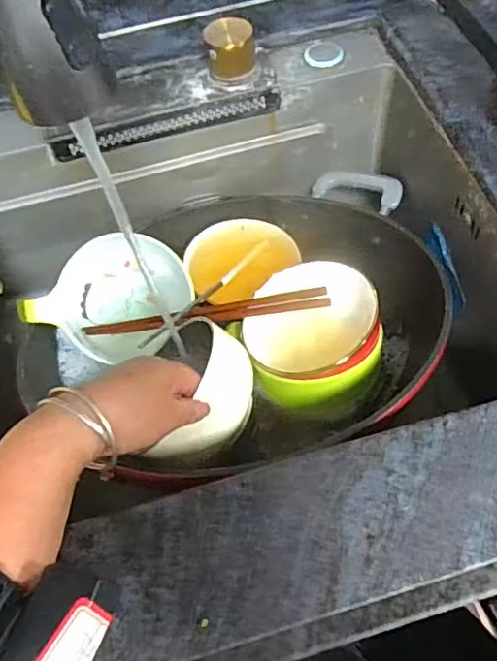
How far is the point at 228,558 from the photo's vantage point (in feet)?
1.023

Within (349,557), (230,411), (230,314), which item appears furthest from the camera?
(230,314)

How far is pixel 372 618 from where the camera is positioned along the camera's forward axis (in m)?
0.286

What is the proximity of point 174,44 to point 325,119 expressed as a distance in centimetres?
17.0

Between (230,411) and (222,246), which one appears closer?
(230,411)

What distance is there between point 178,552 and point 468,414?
0.189m

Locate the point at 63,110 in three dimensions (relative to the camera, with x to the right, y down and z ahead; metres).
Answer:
(-0.087, -0.105, 0.270)

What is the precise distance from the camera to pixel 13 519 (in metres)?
0.284

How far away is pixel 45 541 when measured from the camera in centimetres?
29.6

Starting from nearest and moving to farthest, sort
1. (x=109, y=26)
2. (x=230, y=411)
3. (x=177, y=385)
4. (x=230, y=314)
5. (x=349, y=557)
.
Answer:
(x=349, y=557)
(x=177, y=385)
(x=230, y=411)
(x=230, y=314)
(x=109, y=26)

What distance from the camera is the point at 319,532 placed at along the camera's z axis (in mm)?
312

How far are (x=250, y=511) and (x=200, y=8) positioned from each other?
514mm

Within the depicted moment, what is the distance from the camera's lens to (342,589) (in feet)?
0.974

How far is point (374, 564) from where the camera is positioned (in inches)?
11.82

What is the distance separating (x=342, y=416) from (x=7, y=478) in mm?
293

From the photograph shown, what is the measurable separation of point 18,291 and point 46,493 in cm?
39.5

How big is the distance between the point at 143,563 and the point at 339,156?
1.582 feet

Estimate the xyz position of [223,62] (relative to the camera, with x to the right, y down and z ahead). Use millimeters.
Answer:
(-23, -249, 520)

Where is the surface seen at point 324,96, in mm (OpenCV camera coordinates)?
(77, -236, 560)

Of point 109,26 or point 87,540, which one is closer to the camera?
point 87,540

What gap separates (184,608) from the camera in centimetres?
30.2

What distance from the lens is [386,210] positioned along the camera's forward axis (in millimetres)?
584

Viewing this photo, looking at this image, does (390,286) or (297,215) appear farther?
(297,215)
